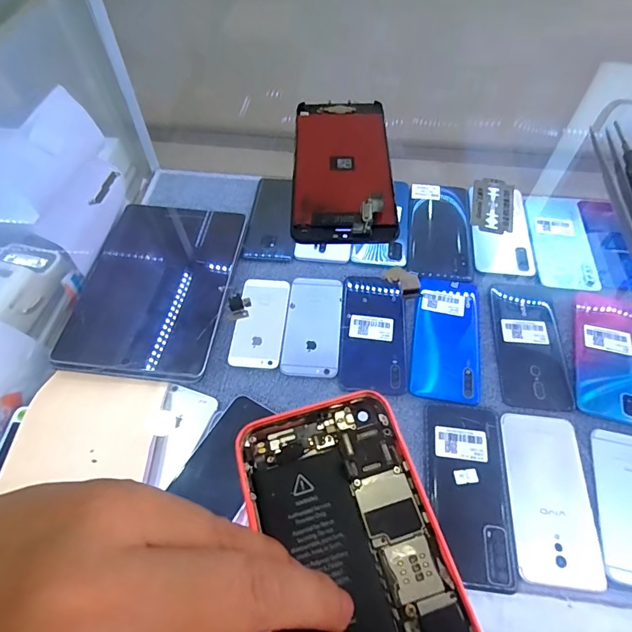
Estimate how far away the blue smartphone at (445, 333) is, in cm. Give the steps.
Edges: (449, 280), (443, 401)
Physical size parallel to the image plane ≈ 14.1 cm
Apparent size = sqrt((449 - 443)^2 + (401 - 280)^2) = 121 px
Focal length ≈ 420 px
Distance = focal length * physical size / apparent size = 420 * 14.1 / 121 = 48.9 cm
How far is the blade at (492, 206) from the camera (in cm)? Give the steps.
Edges: (492, 179), (492, 233)
Physical size parallel to the image plane ≈ 2.9 cm
Apparent size = 233 - 179 = 54 px
Distance = focal length * physical size / apparent size = 420 * 2.9 / 54 = 22.6 cm
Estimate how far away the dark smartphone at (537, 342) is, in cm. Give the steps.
Edges: (521, 295), (539, 410)
Physical size parallel to the image plane ≈ 13.5 cm
Apparent size = sqrt((539 - 521)^2 + (410 - 295)^2) = 116 px
Distance = focal length * physical size / apparent size = 420 * 13.5 / 116 = 48.9 cm
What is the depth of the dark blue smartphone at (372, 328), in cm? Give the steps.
Edges: (379, 278), (373, 390)
Physical size parallel to the image plane ≈ 13.3 cm
Apparent size = sqrt((379 - 373)^2 + (390 - 278)^2) = 112 px
Distance = focal length * physical size / apparent size = 420 * 13.3 / 112 = 49.9 cm
